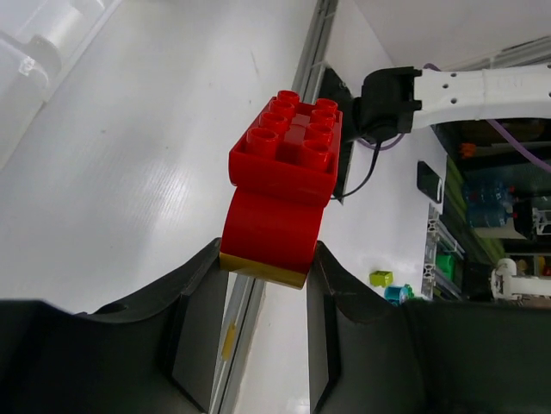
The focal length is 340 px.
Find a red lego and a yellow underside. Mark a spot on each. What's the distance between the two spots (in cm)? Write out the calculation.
Red lego: at (284, 161), depth: about 11.2 cm
Yellow underside: at (232, 263), depth: about 12.1 cm
Difference in the image plane: about 3.9 cm
Depth difference = 12.1 - 11.2 = 0.9 cm
Total distance = sqrt(difference in the image plane^2 + depth difference^2) = sqrt(3.9^2 + 0.9^2) = 4.0 cm
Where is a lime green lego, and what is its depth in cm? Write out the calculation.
Position in the image: (381, 278)
Opposite edges: (369, 279), (393, 279)
Apparent size = 393 - 369 = 24 px
Real size: about 4.3 cm
Depth = focal length * real size / apparent size = 340 * 4.3 / 24 = 60.9 cm
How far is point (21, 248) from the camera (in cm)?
25.0
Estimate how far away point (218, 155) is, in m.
0.394
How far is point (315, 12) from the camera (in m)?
0.573
